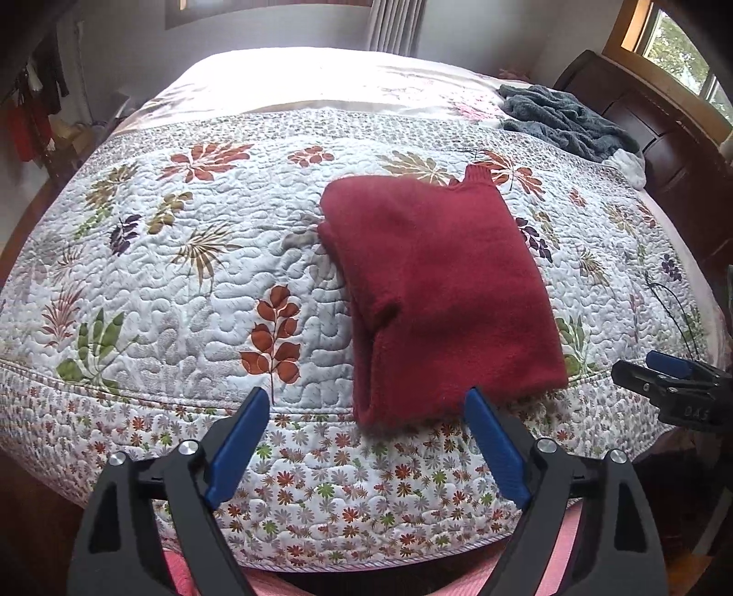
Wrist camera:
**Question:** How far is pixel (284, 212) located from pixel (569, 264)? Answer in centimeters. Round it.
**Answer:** 44cm

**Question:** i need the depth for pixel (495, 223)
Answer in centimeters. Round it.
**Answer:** 31cm

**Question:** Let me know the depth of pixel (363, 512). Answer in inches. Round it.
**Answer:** 7in

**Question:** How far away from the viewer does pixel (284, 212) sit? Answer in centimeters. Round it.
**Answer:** 33cm

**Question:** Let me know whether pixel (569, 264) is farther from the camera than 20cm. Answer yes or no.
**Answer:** Yes

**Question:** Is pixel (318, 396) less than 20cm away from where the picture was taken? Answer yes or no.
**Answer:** No

